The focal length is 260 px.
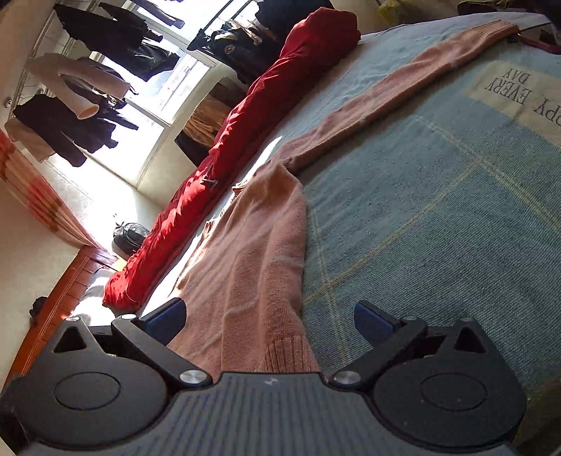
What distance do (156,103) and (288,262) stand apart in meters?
2.650

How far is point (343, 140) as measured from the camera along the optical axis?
0.307 m

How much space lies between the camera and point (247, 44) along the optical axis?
50.53 inches

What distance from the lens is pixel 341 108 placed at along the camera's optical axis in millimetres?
377

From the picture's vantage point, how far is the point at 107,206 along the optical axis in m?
2.156

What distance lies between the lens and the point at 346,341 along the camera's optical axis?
0.157 meters

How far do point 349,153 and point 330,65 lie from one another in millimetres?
579

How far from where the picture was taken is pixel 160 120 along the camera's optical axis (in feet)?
7.368

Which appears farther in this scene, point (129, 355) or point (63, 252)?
point (63, 252)

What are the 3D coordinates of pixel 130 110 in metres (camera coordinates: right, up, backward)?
(-1.439, 1.338, -2.148)

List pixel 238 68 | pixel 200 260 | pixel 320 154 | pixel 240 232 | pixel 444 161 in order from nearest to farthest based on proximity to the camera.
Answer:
pixel 444 161, pixel 320 154, pixel 240 232, pixel 200 260, pixel 238 68

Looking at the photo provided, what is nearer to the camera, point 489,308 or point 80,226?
point 489,308

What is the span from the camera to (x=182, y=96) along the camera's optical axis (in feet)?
7.182

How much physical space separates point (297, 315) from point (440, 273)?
11.4 centimetres

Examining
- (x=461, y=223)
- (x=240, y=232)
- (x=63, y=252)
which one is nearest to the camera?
(x=461, y=223)

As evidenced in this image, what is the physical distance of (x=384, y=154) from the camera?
231 millimetres

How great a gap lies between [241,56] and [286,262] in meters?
1.502

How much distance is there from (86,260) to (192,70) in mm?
1947

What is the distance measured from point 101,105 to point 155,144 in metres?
0.801

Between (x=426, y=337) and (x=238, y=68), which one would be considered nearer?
(x=426, y=337)

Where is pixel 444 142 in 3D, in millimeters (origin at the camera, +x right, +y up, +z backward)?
(144, 82, -170)

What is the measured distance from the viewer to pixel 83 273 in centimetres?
145.7

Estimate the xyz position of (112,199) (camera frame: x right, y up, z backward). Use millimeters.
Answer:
(-1602, 425, -2270)
